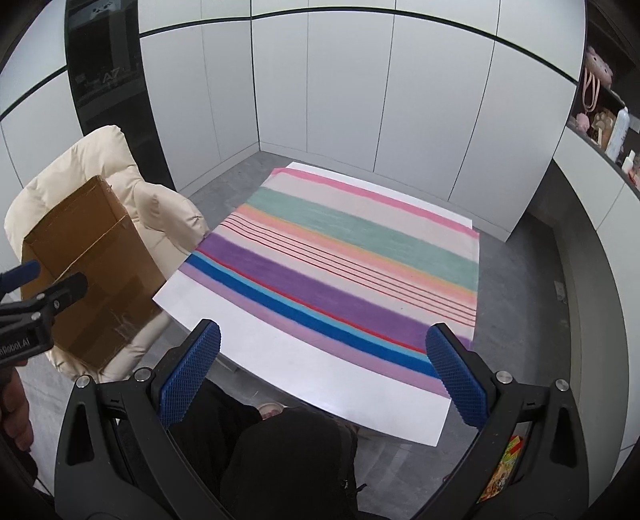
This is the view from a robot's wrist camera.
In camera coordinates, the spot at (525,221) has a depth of 129 centimetres.
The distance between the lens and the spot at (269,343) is 35 centimetres.
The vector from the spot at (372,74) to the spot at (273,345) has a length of 122 centimetres.
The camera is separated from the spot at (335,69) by 103 centimetres.
